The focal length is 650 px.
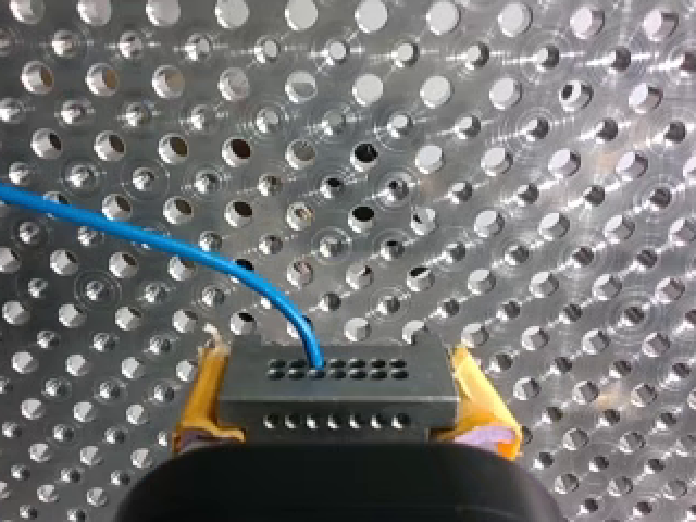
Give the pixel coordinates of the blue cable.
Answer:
(81, 216)

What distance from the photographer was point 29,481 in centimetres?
25.5

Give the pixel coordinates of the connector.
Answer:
(338, 401)

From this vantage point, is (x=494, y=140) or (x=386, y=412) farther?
(x=494, y=140)

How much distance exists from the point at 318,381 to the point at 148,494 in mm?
41

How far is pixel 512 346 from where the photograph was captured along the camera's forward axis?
0.744 ft

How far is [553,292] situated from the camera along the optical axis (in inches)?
8.63

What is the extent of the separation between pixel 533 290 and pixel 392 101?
0.078 metres

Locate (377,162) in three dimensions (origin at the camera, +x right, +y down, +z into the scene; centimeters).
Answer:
(0.9, -3.1, 20.5)

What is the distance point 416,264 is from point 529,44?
74 millimetres

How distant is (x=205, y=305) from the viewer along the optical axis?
0.225m

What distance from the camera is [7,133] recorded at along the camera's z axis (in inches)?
8.07

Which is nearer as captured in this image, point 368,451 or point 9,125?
point 368,451

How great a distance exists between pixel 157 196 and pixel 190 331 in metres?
0.050

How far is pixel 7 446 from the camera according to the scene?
0.249 meters

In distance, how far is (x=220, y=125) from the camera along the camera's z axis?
202 mm

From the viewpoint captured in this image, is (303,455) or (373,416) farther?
(373,416)

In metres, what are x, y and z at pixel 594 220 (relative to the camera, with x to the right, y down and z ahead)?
(0.078, -0.013, 0.210)

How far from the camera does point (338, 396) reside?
11.0 cm
